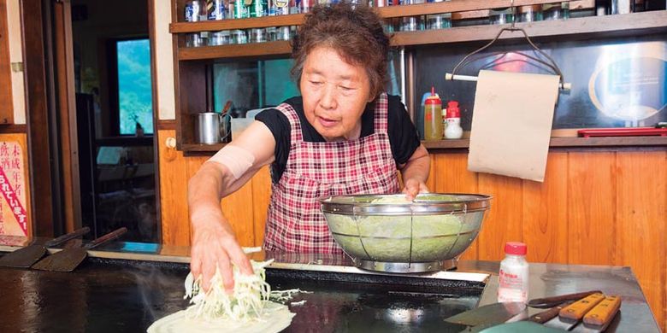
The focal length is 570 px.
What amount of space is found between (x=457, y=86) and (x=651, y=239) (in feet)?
3.84

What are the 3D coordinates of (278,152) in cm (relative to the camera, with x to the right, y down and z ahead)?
(-17, -4, 179)

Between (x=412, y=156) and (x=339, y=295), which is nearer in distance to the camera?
(x=339, y=295)

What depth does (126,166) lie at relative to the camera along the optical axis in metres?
6.45

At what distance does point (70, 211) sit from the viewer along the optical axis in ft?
12.9

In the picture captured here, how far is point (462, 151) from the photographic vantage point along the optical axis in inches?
109

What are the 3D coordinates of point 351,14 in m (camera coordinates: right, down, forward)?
(0.05, -0.46, 1.72)

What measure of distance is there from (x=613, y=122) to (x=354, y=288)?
2013mm

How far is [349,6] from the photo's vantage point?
69.3 inches

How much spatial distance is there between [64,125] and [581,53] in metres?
3.22

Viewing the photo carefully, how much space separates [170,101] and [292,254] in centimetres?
196

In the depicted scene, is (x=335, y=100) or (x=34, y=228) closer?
(x=335, y=100)

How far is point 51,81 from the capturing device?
375 cm

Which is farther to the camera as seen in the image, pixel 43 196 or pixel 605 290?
pixel 43 196

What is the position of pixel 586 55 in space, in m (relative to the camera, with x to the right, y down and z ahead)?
(1.25, -0.55, 2.83)

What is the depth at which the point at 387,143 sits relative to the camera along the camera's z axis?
6.39ft

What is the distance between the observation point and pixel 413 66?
306cm

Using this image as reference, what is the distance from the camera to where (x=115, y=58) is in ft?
25.5

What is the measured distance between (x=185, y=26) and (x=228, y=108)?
1.73ft

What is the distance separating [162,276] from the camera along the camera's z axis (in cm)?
161

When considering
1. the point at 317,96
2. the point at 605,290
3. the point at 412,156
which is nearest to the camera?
the point at 605,290

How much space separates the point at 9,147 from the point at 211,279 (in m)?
3.20

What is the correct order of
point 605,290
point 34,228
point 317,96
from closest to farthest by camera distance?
point 605,290 → point 317,96 → point 34,228
